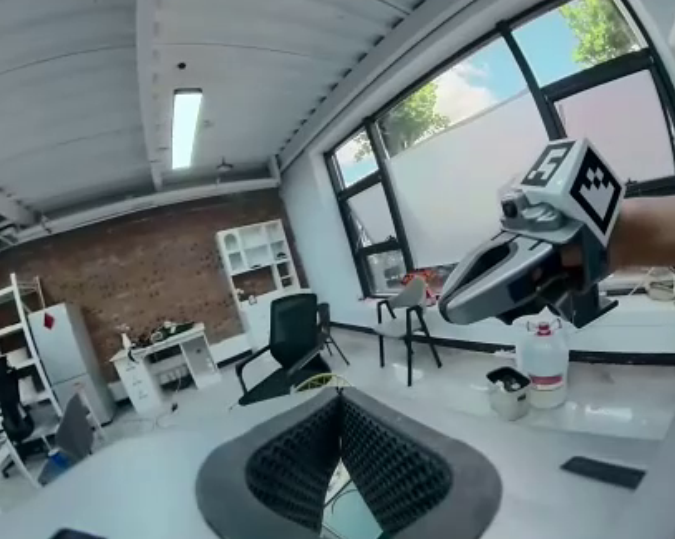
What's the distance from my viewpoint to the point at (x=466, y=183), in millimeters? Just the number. 2344
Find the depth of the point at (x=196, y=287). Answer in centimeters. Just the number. 370.7
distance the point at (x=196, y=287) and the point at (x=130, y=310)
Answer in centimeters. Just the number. 108.7
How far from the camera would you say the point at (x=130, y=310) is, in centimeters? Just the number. 312.4
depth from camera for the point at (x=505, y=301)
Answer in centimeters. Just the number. 17.3
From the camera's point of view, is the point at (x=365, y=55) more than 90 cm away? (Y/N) Y
